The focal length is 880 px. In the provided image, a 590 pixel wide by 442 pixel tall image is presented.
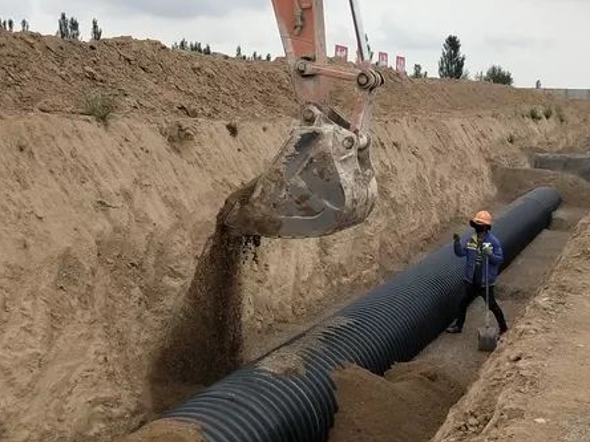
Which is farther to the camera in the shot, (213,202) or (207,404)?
(213,202)

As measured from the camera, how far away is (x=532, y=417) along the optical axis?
575 cm

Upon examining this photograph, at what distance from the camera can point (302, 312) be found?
12767 mm

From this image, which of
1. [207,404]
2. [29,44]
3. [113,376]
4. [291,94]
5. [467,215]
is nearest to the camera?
[207,404]

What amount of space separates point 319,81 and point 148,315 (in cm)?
332

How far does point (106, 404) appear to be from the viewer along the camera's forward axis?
8.68m

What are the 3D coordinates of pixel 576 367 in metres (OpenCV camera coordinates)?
(2.16, 1.13, 6.87)

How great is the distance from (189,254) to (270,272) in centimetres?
165

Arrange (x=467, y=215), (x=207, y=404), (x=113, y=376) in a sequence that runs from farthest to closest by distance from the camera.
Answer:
(x=467, y=215) → (x=113, y=376) → (x=207, y=404)

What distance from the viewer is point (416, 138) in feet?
69.6

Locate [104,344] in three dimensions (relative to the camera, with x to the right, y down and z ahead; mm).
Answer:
(-1971, 1278, 8978)

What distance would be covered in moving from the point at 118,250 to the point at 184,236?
4.15 feet

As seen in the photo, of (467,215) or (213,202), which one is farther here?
(467,215)

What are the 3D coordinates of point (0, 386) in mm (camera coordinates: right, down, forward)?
(-2642, 1492, 7756)

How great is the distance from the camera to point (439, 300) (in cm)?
1239

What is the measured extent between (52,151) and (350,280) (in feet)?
21.3

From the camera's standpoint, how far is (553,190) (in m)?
23.4

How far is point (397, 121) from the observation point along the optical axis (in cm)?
2081

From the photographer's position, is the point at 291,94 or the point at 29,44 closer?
the point at 29,44

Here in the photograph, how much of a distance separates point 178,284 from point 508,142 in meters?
22.5

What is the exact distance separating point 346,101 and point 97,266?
489 inches

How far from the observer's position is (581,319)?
8.35 m

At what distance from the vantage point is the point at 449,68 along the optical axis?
219 ft
